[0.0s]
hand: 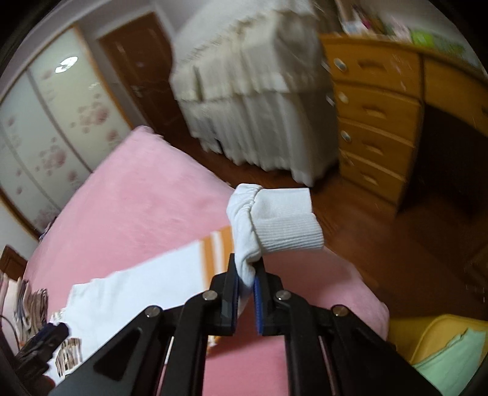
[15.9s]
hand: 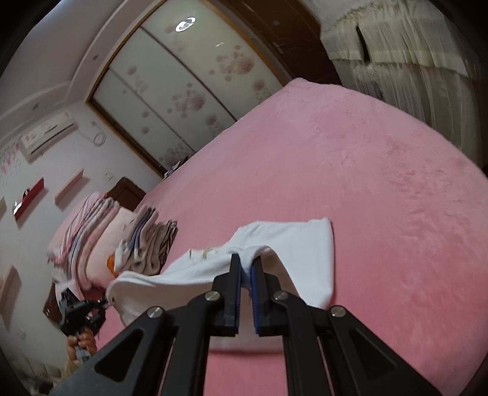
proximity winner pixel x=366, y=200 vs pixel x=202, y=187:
pixel x=366, y=200
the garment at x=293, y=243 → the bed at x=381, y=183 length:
18.5 centimeters
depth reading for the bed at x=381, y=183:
24.5 centimeters
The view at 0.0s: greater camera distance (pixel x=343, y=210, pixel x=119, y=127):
pixel x=119, y=127
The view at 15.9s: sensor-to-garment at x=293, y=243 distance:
29.8 centimeters
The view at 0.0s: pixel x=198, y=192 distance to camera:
37.6 centimeters
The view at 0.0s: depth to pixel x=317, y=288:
18.1 centimeters
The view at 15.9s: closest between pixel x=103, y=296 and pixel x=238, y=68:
pixel x=103, y=296
